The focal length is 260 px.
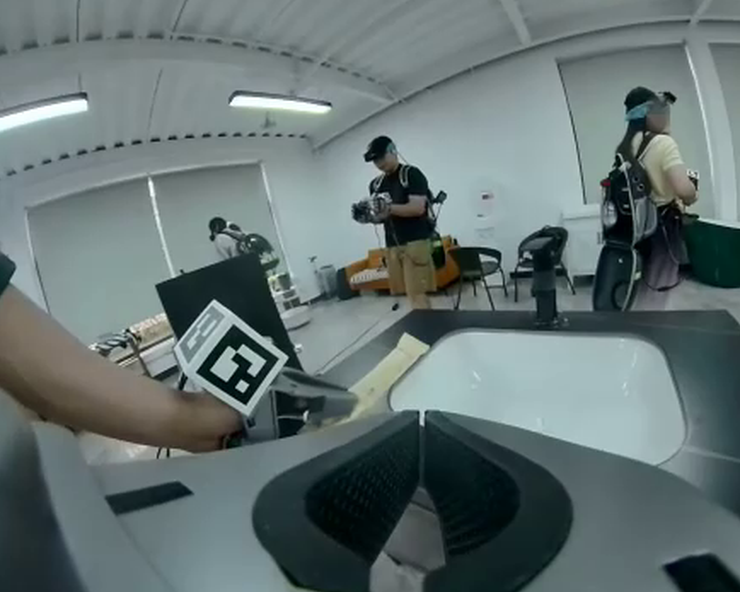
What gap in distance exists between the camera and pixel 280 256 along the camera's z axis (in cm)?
432.9

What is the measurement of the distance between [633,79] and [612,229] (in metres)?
2.381

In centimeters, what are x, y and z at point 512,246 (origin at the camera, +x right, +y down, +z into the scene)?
(171.6, -60.4, 278.2)

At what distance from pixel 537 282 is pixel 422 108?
3527mm

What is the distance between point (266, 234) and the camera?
416.6cm

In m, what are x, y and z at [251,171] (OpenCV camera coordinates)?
(-1.964, -1.941, 3.865)

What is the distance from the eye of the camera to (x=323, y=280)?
4.527 meters

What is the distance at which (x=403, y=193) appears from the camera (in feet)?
5.518

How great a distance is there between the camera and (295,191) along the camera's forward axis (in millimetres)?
4311

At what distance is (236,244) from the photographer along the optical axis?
3.769m

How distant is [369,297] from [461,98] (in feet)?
9.968

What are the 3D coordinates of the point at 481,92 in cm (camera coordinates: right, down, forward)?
(122.3, -245.0, 237.2)

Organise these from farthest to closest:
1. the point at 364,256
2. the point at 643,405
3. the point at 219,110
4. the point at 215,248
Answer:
the point at 364,256 > the point at 215,248 > the point at 219,110 > the point at 643,405

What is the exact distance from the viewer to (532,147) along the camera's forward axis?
225.0 centimetres

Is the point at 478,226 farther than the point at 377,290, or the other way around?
the point at 377,290

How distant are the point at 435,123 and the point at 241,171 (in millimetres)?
3010

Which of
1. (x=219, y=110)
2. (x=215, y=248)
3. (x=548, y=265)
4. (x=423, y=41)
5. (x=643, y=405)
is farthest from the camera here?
(x=215, y=248)

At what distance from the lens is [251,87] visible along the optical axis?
2.388m

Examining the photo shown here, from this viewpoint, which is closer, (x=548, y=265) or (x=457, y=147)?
(x=548, y=265)

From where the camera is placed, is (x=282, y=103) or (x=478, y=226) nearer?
(x=282, y=103)

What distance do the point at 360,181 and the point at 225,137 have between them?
220.1 cm

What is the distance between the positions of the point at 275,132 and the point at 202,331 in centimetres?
460.4

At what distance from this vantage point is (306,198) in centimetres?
443.6
